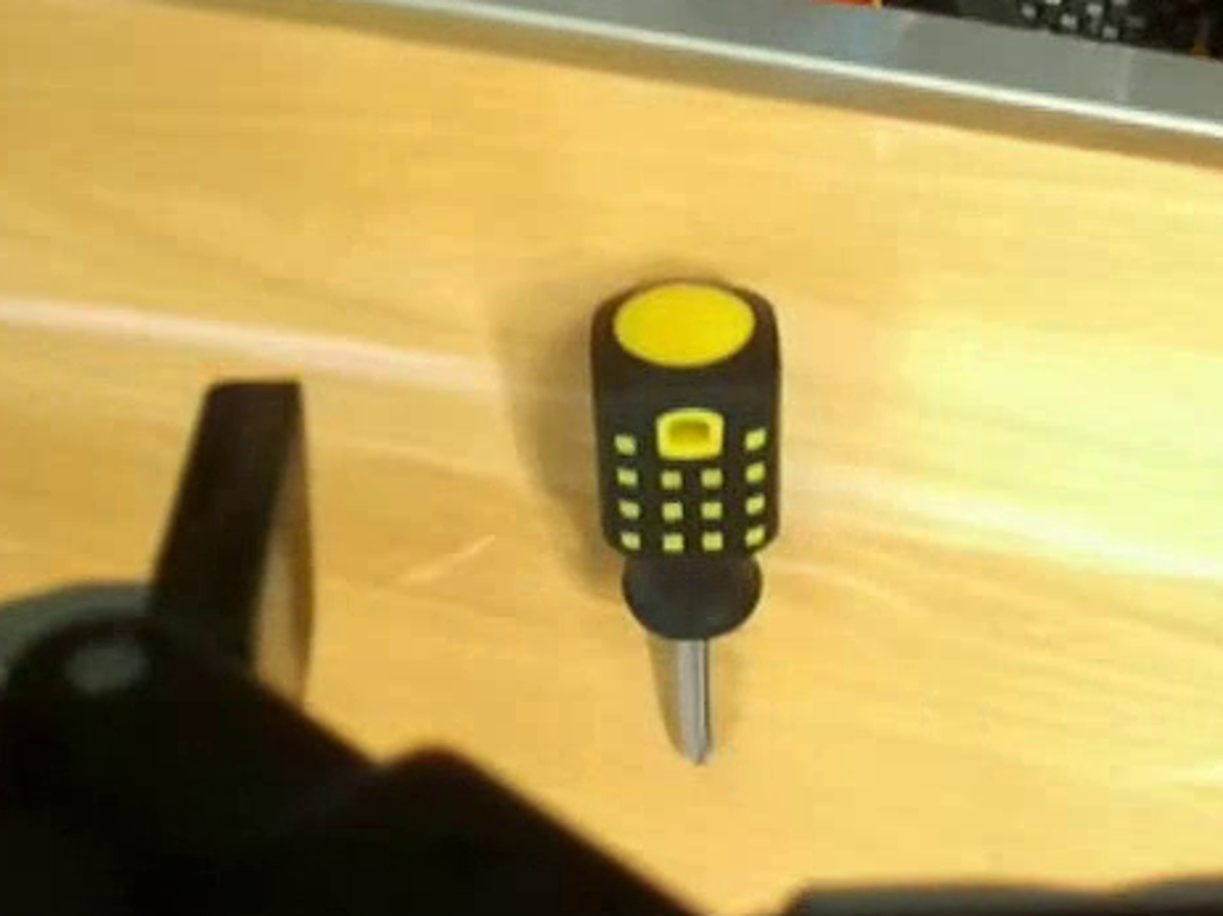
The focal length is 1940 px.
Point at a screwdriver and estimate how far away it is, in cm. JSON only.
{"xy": [681, 334], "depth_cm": 32.8}
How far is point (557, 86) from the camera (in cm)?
33.0
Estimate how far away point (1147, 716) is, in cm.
37.5
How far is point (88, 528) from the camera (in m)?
0.369
